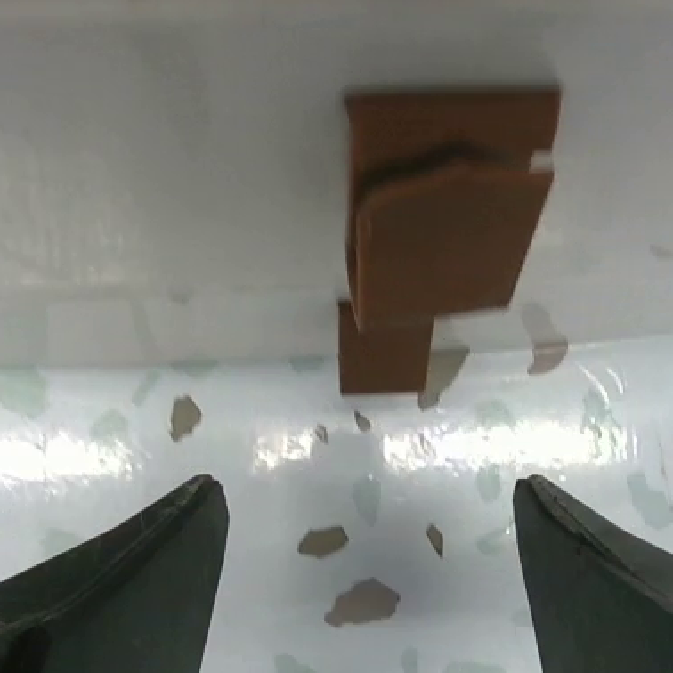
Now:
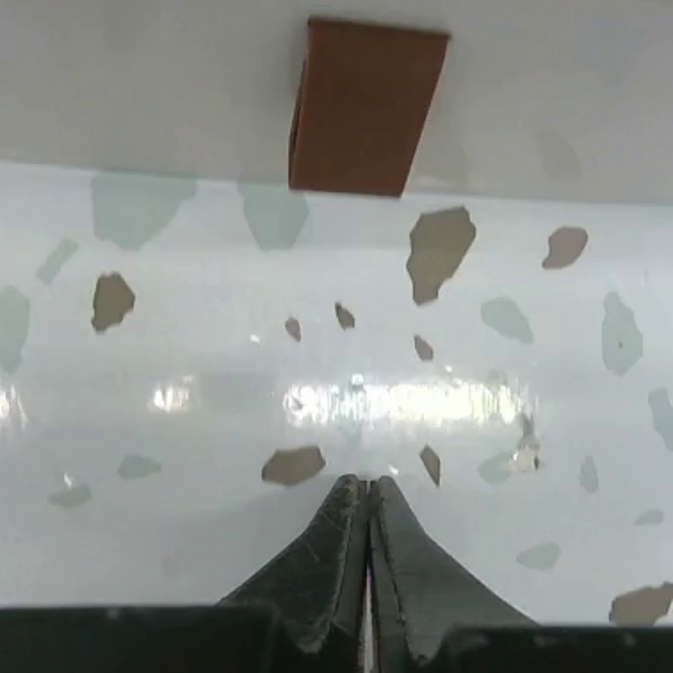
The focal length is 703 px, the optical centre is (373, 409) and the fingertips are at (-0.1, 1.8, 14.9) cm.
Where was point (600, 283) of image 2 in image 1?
[580, 384]
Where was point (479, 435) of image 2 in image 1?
[476, 515]
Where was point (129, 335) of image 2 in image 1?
[198, 442]
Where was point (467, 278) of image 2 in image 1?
[463, 386]
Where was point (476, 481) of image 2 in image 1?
[474, 553]
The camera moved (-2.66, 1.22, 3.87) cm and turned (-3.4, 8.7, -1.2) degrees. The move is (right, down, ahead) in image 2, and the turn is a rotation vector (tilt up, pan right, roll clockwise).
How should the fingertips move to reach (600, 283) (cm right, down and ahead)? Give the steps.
Same point in image 1: (580, 384)
Lens distortion: small
Without the rotation = (580, 384) rotated by (3.4, -8.7, 1.2) degrees = (470, 347)
Parallax in x = 470 − 600 = -130 px
Pixels from centre = 470 − 373 = 97 px
Depth = (focal length × move right − pixels from centre × move ahead) ÷ parallax = (703 × (-2.66) − 97 × 3.87) ÷ (-130) = (-1869.98 − 375.39) ÷ (-130) = -2245.37 ÷ (-130) = 17.3 cm
Right of the camera = (x − centre x) × depth ÷ focal length = (600 − 373) × 17.3 ÷ 703 = 5.6 cm
Down from the camera = (y − centre y) × depth ÷ focal length = (283 − 409) × 17.3 ÷ 703 = -3.1 cm
Offset = (right, down, depth) − fingertips = (5.6, -3.1, 17.3) − (-0.1, 1.8, 14.9) = (5.7, -4.9, 2.4) cm
Between the fingers? no
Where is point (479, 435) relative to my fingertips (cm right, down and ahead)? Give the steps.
Same point in image 1: (476, 515)
Lens distortion: small
Without the rotation = (476, 515) rotated by (3.4, -8.7, 1.2) degrees = (366, 473)
Parallax in x = 366 − 479 = -113 px
Pixels from centre = 366 − 373 = -7 px
Depth = (focal length × move right − pixels from centre × move ahead) ÷ parallax = (703 × (-2.66) − (-7) × 3.87) ÷ (-113) = (-1869.98 − (-27.09)) ÷ (-113) = -1842.89 ÷ (-113) = 16.3 cm
Right of the camera = (x − centre x) × depth ÷ focal length = (479 − 373) × 16.3 ÷ 703 = 2.5 cm
Down from the camera = (y − centre y) × depth ÷ focal length = (435 − 409) × 16.3 ÷ 703 = 0.6 cm
Offset = (right, down, depth) − fingertips = (2.5, 0.6, 16.3) − (-0.1, 1.8, 14.9) = (2.6, -1.2, 1.4) cm
Between the fingers? no
